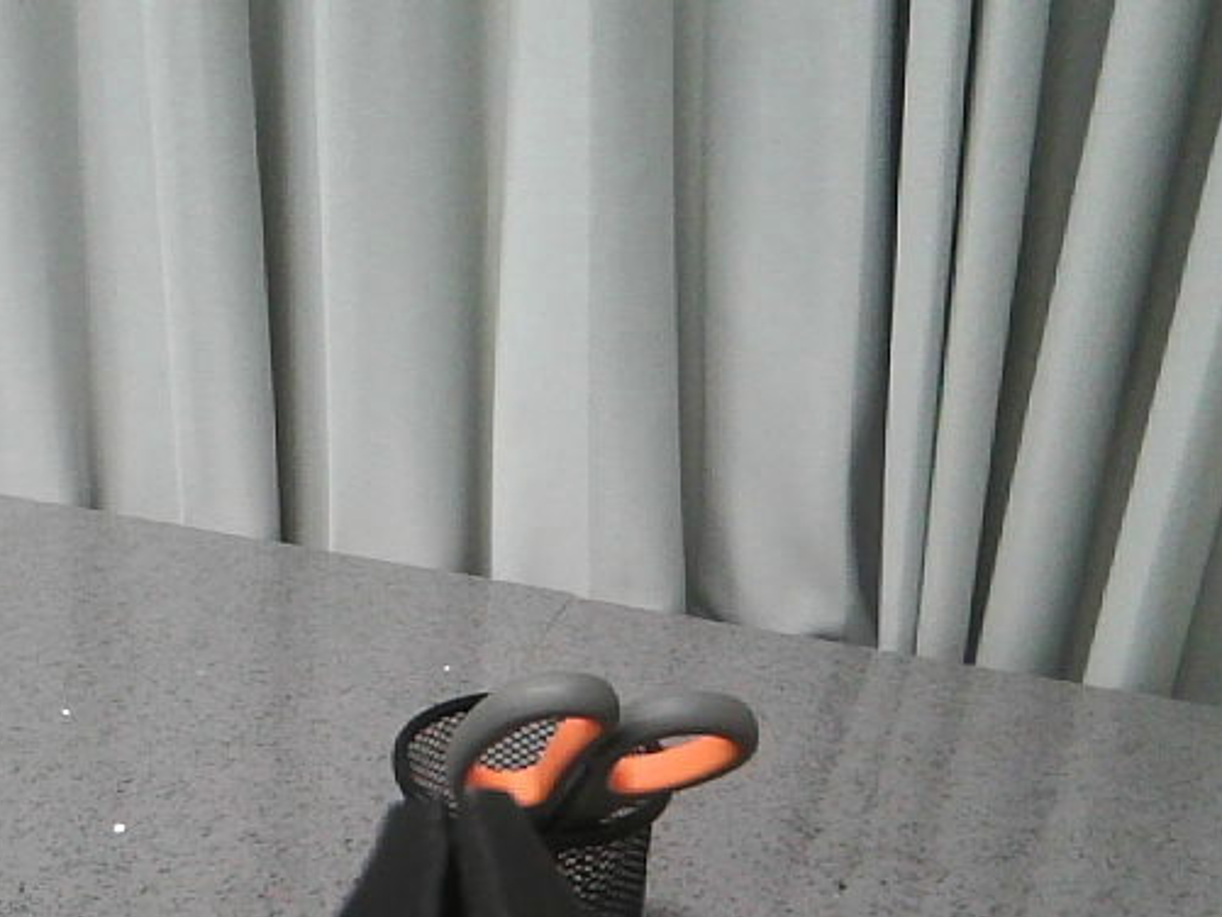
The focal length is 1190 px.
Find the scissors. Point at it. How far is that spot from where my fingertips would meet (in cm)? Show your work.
Where the fingertips would meet: at (465, 883), depth: about 11.7 cm
Scissors: at (608, 754), depth: about 29.4 cm
Ahead = object depth - fingertip depth = 29.4 - 11.7 = 17.7 cm
Right of the fingertips: about 3.6 cm
Down from the fingertips: about 1.6 cm
Total distance = sqrt(ahead^2 + right^2 + down^2) = sqrt(17.7^2 + 3.6^2 + 1.6^2) = 18.1 cm
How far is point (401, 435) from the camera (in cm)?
79.0
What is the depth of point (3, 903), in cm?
45.1
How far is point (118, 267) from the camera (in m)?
0.833
